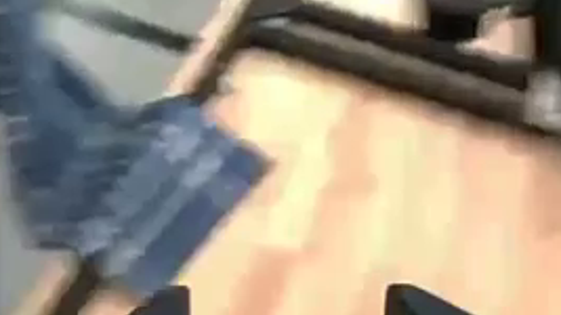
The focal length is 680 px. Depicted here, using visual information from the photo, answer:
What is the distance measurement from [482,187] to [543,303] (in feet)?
0.369

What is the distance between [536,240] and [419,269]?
103mm

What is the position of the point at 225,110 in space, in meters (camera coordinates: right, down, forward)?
(-0.051, -0.043, 0.628)

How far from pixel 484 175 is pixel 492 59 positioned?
0.118m

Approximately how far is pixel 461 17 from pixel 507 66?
31.3cm

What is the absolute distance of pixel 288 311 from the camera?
504mm

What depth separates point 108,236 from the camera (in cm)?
51.9

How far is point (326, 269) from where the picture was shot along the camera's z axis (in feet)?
1.736

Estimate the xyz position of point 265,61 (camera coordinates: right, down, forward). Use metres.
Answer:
(-0.016, -0.093, 0.676)

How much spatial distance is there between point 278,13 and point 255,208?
23.4 cm

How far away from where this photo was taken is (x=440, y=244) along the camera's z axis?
550 mm

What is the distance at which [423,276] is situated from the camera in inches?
20.92

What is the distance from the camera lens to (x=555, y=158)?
24.30 inches

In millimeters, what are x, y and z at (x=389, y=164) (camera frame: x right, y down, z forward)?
(94, 7, 601)

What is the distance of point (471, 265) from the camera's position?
54.0cm

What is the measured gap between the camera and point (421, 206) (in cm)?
57.4

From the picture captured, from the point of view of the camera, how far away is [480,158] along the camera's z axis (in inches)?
24.10

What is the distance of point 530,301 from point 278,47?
33.1 centimetres
